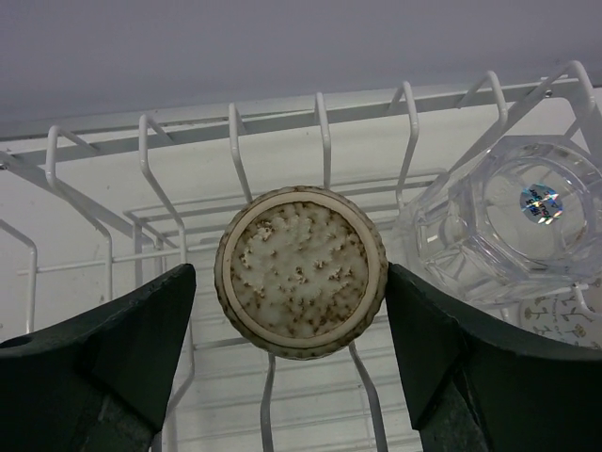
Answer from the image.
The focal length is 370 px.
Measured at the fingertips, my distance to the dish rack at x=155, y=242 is 30.6 cm.
